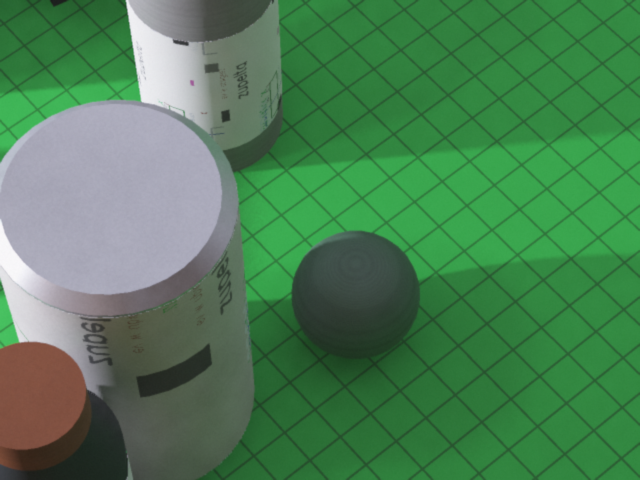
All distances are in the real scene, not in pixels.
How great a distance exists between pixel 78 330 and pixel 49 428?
3.2cm

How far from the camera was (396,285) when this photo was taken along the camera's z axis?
24.35 inches

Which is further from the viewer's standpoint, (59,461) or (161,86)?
(161,86)

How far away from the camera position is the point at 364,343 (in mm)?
621

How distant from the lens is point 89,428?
526mm

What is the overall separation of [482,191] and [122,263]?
0.186 metres

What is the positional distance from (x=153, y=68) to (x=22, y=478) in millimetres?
164

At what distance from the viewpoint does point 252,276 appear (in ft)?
2.167

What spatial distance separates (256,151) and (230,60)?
0.058 metres

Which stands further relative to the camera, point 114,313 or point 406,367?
point 406,367

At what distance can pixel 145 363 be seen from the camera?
0.545 metres

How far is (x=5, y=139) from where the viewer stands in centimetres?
68.8

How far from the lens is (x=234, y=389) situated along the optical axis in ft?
1.954

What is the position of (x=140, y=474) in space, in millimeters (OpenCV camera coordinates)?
(-53, 69, 607)

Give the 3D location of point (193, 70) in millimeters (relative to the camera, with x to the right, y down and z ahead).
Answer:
(-39, -52, 627)

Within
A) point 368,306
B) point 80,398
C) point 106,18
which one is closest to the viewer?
point 80,398

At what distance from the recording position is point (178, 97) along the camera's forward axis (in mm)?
643

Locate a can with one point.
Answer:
(135,275)
